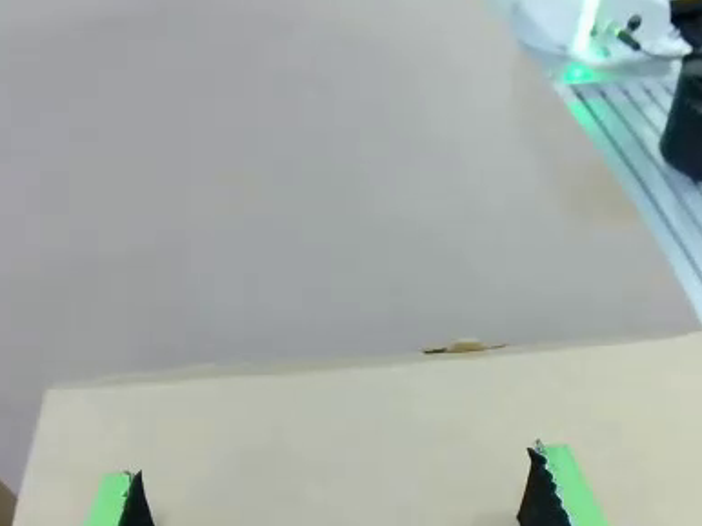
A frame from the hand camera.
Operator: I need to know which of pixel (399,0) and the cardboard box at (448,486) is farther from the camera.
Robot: Pixel (399,0) is farther.
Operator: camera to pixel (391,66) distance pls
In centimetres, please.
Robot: About 45.4 centimetres.
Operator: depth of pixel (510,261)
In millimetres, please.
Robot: The camera is 326 millimetres from pixel (510,261).
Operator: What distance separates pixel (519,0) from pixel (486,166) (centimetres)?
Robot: Somewhere around 44.2 centimetres.
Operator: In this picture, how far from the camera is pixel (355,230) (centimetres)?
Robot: 34.3 centimetres, roughly.
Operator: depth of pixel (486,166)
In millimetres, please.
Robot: Somewhere near 376 millimetres.
